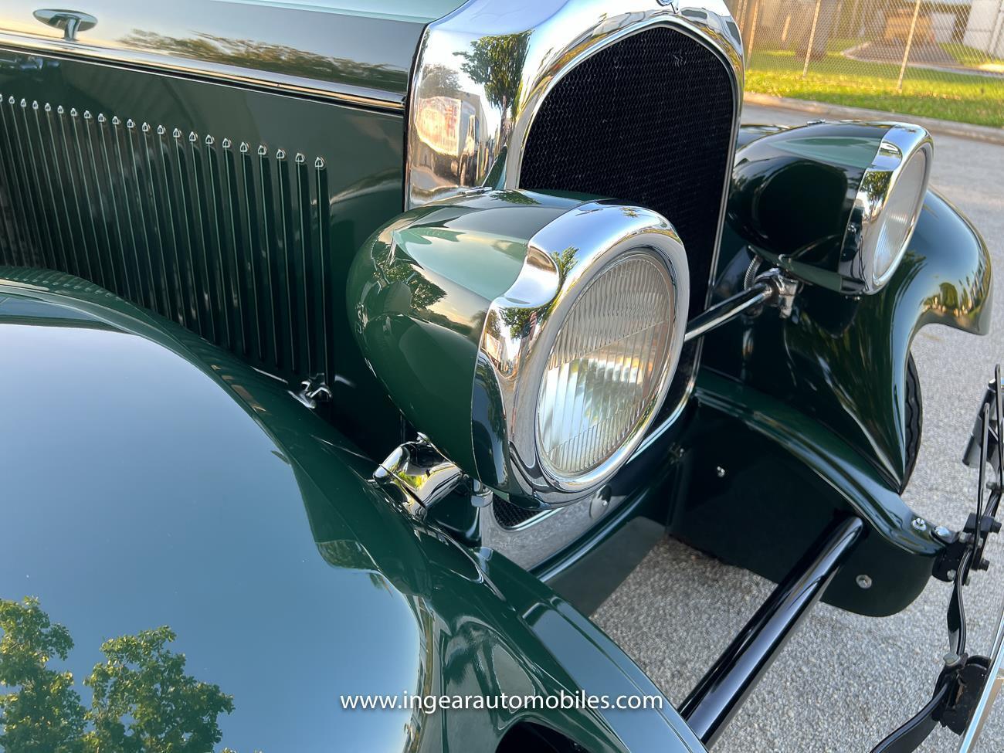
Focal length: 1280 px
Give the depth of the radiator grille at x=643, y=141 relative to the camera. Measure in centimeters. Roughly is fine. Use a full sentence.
Measured from the camera, the radiator grille at x=643, y=141 is 148 cm away.

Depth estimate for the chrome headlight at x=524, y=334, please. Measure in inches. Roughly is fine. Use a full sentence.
From the viewpoint of this photo, the chrome headlight at x=524, y=334 is 42 in away.

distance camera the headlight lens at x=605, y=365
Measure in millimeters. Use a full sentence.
From the viewpoint of this photo, the headlight lens at x=605, y=365 is 1183 mm away.

